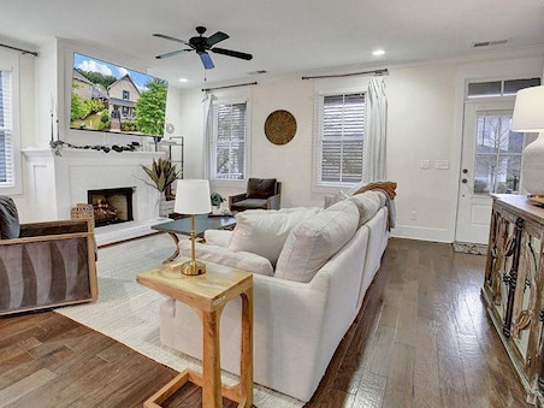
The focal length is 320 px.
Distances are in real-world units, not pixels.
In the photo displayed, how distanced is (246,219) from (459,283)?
2570 millimetres

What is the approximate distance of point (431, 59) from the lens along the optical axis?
4.71 m

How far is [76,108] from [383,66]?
4417 mm

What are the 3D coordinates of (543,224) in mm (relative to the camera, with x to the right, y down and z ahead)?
(1296, 92, 1684)

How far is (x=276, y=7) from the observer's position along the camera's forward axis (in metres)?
3.11

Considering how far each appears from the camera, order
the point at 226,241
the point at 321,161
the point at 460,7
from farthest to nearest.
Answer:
the point at 321,161, the point at 460,7, the point at 226,241

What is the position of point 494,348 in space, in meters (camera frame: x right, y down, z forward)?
(1.40, 0.91, 2.24)

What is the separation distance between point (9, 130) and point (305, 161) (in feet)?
14.1

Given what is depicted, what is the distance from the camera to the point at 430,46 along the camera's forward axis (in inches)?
166

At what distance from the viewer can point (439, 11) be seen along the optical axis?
3256 millimetres

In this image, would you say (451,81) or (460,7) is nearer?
(460,7)

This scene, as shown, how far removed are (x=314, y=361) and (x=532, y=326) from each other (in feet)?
3.62

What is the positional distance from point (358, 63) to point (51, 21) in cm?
409

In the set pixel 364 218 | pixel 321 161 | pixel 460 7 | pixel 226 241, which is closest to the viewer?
pixel 226 241

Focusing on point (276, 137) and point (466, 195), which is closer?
point (466, 195)

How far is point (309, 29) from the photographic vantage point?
366 centimetres

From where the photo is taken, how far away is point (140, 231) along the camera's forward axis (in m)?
4.70

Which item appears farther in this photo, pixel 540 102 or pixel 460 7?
pixel 460 7

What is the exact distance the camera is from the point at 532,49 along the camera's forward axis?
4.28 meters

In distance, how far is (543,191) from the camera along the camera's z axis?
7.75 ft

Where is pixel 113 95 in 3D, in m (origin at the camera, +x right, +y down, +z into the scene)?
(-2.27, -1.55, 4.36)

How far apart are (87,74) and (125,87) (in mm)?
563

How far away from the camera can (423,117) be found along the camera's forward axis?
487cm
